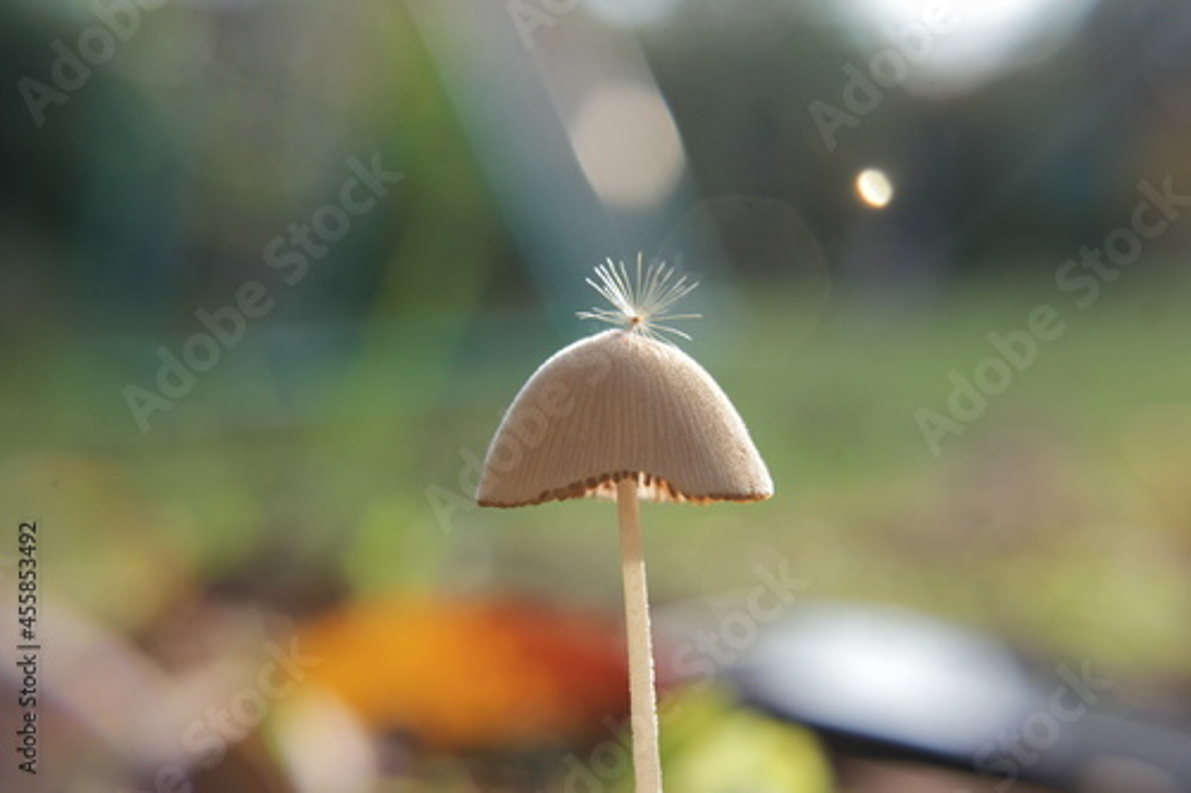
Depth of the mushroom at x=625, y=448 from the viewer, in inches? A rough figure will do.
approximately 4 inches
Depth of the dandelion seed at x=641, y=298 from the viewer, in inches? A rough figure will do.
approximately 5 inches
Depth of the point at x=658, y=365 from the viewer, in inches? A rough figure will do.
approximately 4 inches
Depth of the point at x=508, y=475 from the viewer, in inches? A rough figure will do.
approximately 4 inches
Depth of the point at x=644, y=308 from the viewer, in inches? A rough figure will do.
approximately 5 inches
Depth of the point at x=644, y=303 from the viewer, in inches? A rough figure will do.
approximately 5 inches
